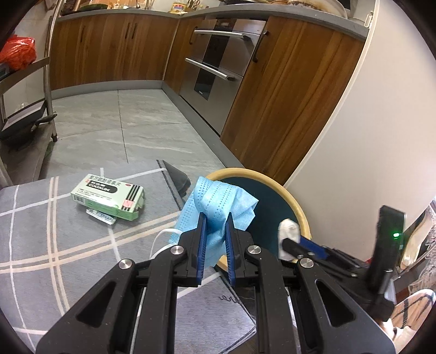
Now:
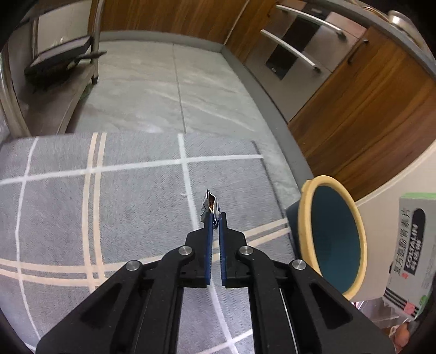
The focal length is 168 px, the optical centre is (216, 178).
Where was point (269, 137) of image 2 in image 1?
[208, 154]
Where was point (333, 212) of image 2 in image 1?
[260, 199]
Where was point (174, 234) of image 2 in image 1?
[96, 229]
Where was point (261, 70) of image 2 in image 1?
[192, 96]
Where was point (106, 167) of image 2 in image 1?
[59, 196]
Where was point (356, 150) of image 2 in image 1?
[280, 137]
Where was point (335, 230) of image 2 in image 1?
[271, 215]
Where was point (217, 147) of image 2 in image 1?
[127, 170]
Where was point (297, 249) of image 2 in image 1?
hidden
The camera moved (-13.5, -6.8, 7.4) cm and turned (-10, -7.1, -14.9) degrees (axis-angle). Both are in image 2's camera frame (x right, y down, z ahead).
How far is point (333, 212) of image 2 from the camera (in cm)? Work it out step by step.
Same point in image 1: (260, 199)
Lens distortion: too large to triangulate
Depth: about 33.9 cm
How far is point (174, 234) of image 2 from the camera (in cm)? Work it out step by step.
Same point in image 1: (96, 229)
Lens distortion: too large to triangulate
Depth: about 17.5 cm
